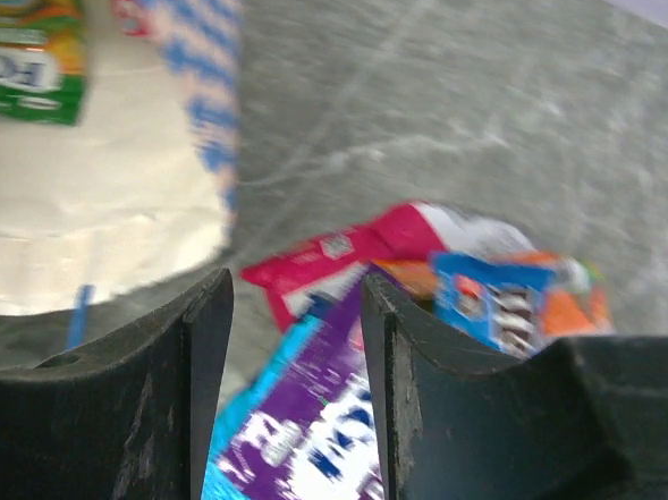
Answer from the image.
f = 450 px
Question: What sign is the green packet located at column 14, row 26's horizontal offset from centre if rightward counts as positive, positive or negative?
Answer: Negative.

Question: Suppose the green packet located at column 14, row 26 is to be moved into the blue-teal packet located at column 490, row 301's column of the photo. Is the needed shift toward the left?
Answer: No.

Question: To slide the blue-teal packet located at column 490, row 301 to the horizontal centre of the photo, which way should it move, right or left?
Answer: Left.

